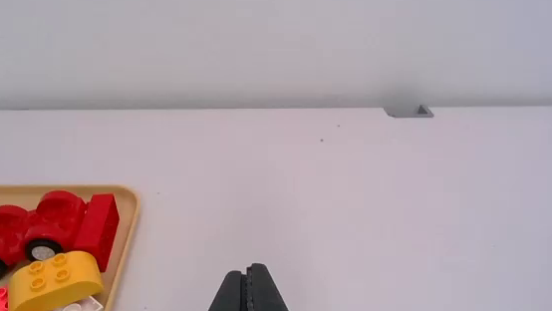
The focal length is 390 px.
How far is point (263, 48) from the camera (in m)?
0.545
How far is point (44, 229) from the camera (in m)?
0.304
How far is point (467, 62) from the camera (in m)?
0.567
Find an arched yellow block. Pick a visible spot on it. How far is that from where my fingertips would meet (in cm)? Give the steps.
Where the fingertips would meet: pixel (246, 289), depth ≈ 9.5 cm
Arched yellow block: pixel (62, 279), depth ≈ 26.9 cm
Ahead = object depth − fingertip depth = 26.9 − 9.5 = 17.4 cm
Right of the fingertips ≈ -12.8 cm
Down from the fingertips ≈ 5.7 cm
Straight-line distance = √(ahead² + right² + down²) = √(17.4² + (-12.8)² + 5.7²) = 22.3 cm
